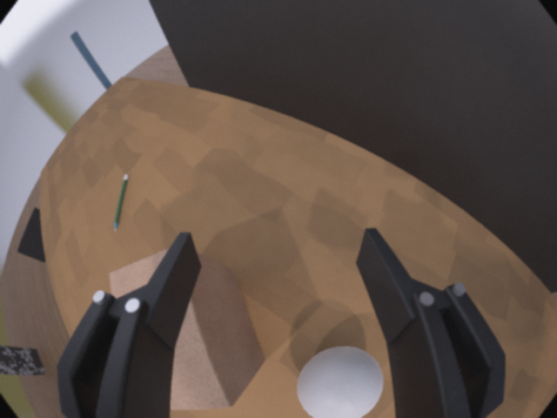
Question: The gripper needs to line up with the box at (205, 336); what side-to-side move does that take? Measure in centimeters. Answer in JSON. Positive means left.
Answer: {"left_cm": 3.8}

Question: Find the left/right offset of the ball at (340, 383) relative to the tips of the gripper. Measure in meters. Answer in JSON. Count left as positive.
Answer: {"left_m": -0.039}

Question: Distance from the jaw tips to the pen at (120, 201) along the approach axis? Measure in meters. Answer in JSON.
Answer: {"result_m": 0.160}

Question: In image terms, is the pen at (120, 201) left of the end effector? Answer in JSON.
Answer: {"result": true}

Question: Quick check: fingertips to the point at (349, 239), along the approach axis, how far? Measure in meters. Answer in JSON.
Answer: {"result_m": 0.088}

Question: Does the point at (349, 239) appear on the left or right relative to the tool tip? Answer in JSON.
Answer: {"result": "right"}

